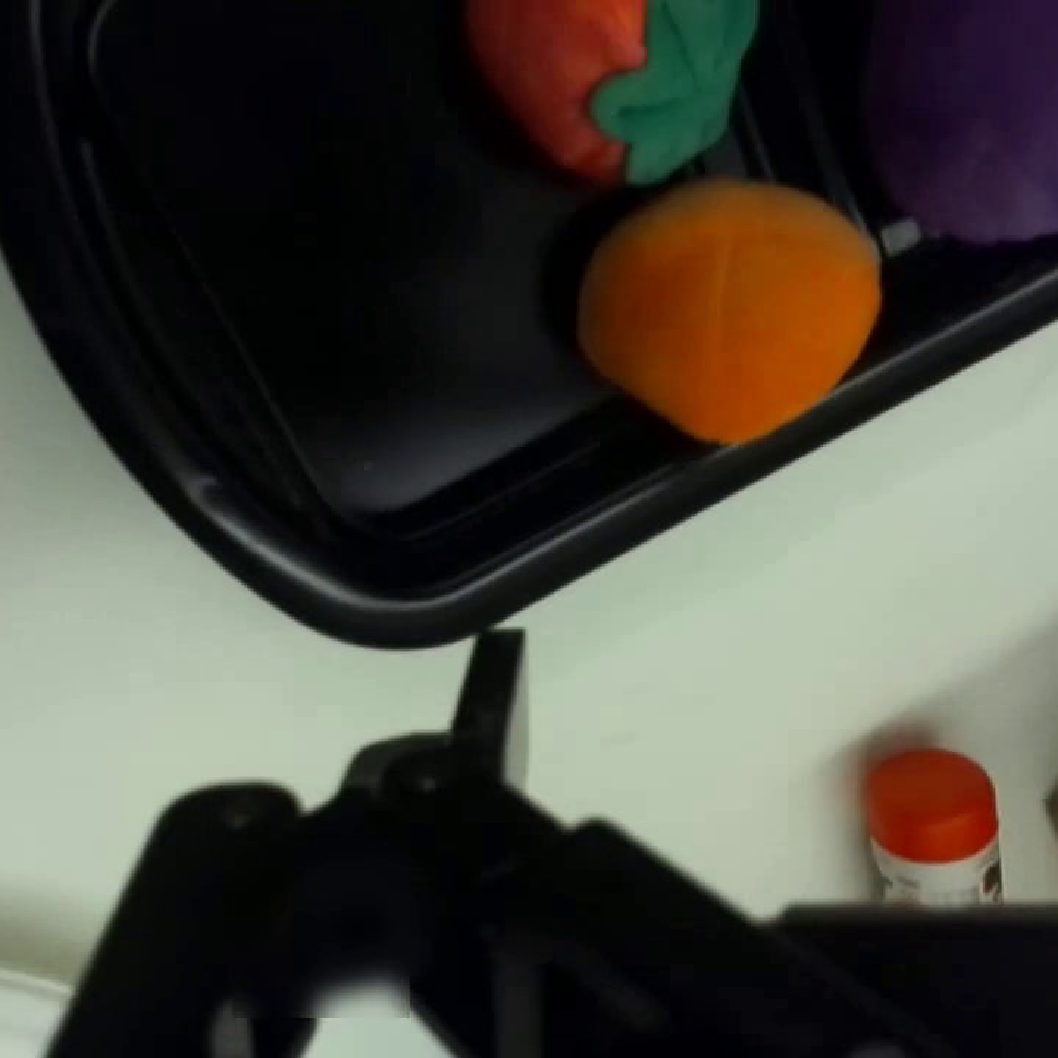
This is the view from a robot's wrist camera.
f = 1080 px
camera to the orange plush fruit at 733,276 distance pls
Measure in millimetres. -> 203 millimetres
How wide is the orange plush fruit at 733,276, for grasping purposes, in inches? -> 2.1 inches
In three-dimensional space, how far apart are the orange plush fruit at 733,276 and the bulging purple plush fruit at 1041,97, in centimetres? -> 6.3 centimetres
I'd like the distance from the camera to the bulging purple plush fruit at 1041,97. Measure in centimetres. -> 19.6 centimetres
